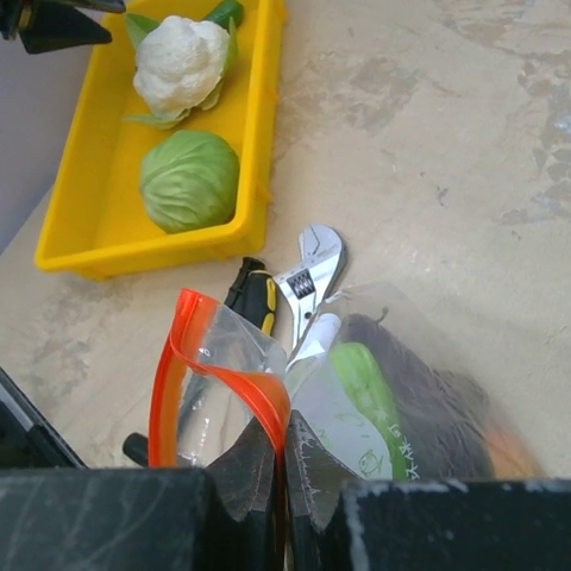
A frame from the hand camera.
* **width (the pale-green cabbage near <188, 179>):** 3.5 inches.
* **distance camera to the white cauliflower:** 21.0 inches.
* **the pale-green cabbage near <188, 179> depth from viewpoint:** 17.6 inches.
